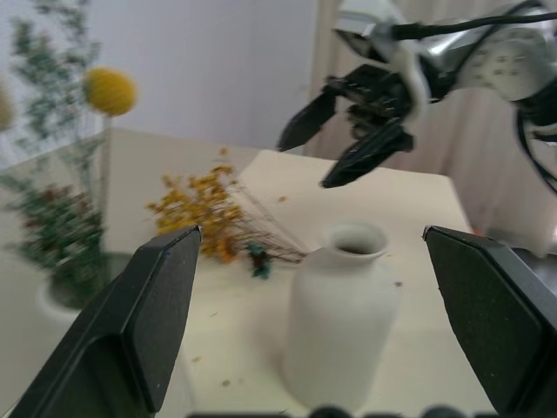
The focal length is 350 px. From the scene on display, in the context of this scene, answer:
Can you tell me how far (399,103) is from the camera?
0.870 feet

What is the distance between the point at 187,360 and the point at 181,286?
0.25 m

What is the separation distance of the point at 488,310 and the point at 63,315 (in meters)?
0.35

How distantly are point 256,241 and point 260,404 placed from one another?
0.19m

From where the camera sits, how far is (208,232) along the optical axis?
0.40 metres

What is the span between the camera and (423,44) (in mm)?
271

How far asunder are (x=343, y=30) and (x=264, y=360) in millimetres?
278

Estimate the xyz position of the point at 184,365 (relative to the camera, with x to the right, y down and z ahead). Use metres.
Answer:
(-0.082, 0.135, 0.297)

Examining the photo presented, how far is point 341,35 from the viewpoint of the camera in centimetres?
26.0

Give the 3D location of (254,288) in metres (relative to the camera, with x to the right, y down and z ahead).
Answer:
(-0.027, 0.087, 0.379)

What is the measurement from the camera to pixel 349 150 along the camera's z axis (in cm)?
24.2

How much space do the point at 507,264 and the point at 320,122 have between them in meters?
0.24

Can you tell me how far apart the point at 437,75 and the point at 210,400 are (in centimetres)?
32.1

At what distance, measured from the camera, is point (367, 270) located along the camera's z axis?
0.22 metres

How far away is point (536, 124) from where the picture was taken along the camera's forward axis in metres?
0.31

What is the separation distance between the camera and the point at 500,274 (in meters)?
0.07

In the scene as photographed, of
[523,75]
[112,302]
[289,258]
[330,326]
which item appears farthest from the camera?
[289,258]

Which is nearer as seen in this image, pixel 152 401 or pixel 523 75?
pixel 152 401

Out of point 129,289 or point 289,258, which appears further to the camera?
point 289,258

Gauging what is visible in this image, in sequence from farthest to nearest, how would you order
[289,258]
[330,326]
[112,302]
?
[289,258]
[330,326]
[112,302]

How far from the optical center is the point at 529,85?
11.40 inches

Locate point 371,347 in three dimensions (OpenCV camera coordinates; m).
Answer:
(0.064, 0.095, 0.238)

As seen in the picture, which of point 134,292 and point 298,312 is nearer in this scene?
point 134,292
